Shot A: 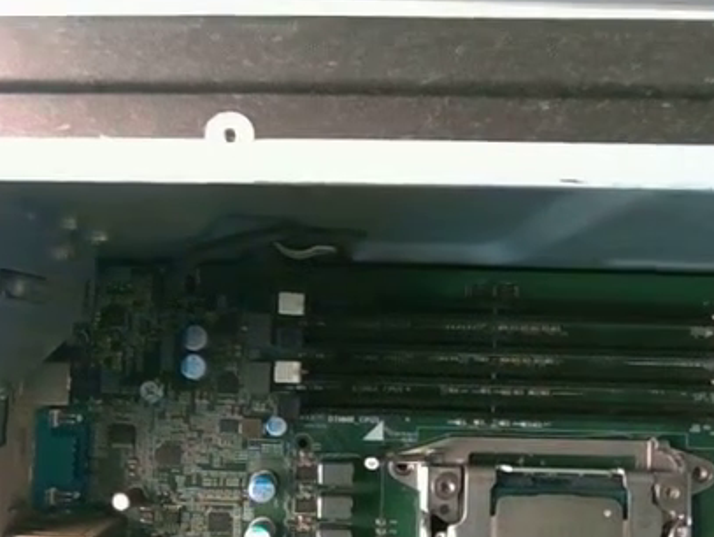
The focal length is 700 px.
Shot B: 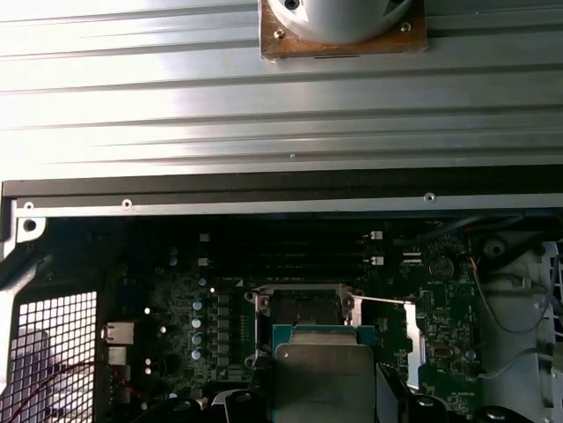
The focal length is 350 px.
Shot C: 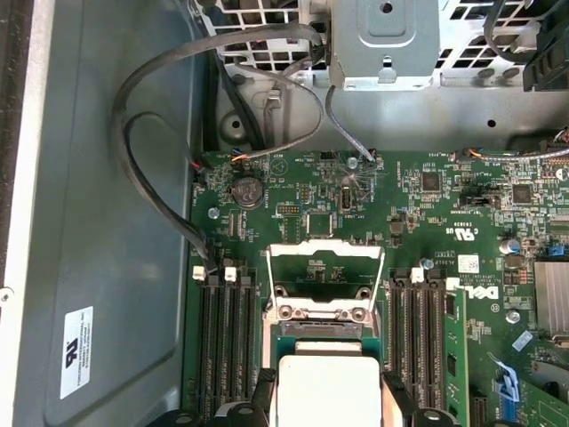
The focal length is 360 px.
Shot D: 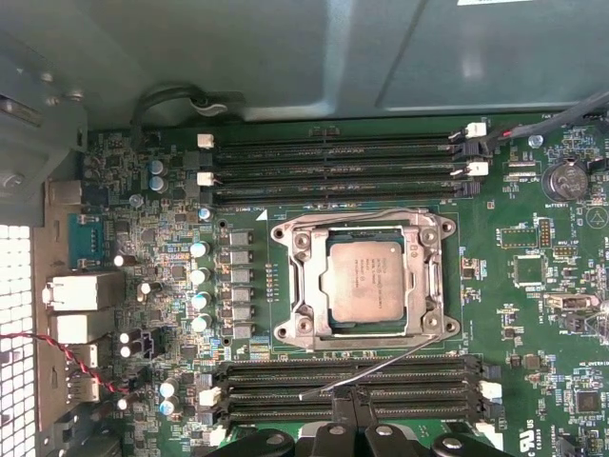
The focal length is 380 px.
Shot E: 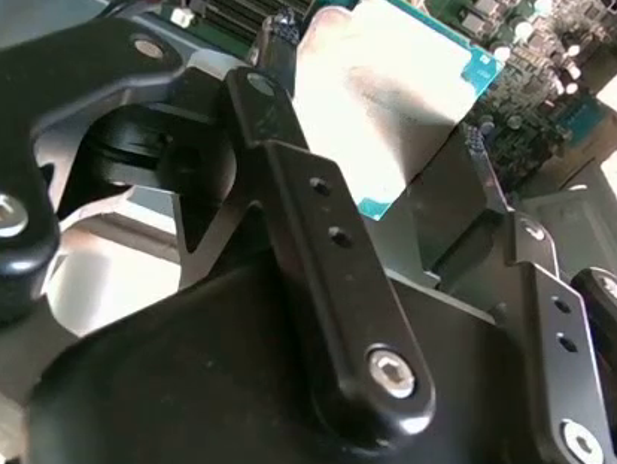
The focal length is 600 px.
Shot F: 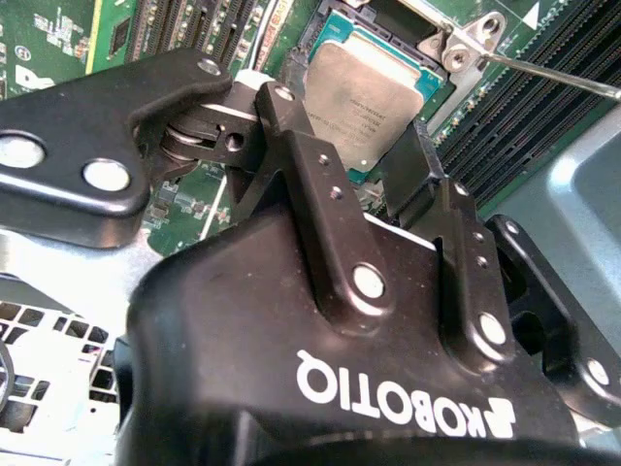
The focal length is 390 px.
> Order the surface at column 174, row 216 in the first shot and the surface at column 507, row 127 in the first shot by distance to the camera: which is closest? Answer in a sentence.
Weighing the surface at column 174, row 216 in the first shot against the surface at column 507, row 127 in the first shot for camera distance, the nearer is the surface at column 507, row 127 in the first shot.
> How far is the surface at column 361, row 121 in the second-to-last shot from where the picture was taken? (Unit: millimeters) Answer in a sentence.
The surface at column 361, row 121 in the second-to-last shot has a depth from the camera of 137 millimeters.
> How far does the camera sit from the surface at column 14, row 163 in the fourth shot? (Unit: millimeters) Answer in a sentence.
Looking through the camera, the surface at column 14, row 163 in the fourth shot is about 146 millimeters away.
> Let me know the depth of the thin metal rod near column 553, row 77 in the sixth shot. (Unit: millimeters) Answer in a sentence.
The depth of the thin metal rod near column 553, row 77 in the sixth shot is 104 millimeters.
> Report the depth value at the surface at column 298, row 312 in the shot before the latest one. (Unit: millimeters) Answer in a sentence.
The distance between the lens and the surface at column 298, row 312 in the shot before the latest one is 67 millimeters.
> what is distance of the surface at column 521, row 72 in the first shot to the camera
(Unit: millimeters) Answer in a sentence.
Along the camera's viewing axis, the surface at column 521, row 72 in the first shot is 78 millimeters out.
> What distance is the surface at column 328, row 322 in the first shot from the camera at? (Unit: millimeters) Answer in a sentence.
The surface at column 328, row 322 in the first shot lies at roughly 222 millimeters from the camera.
